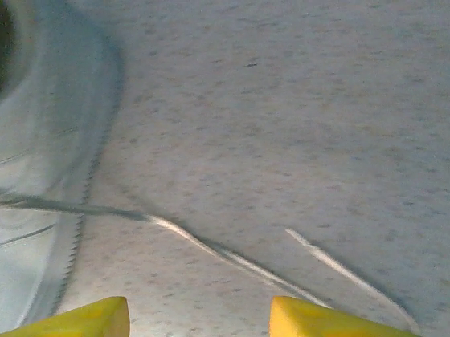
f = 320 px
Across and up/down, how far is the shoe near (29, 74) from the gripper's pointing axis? left: 3.3 inches, up: 2.3 inches
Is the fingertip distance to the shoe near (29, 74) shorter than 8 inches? yes
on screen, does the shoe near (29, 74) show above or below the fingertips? above
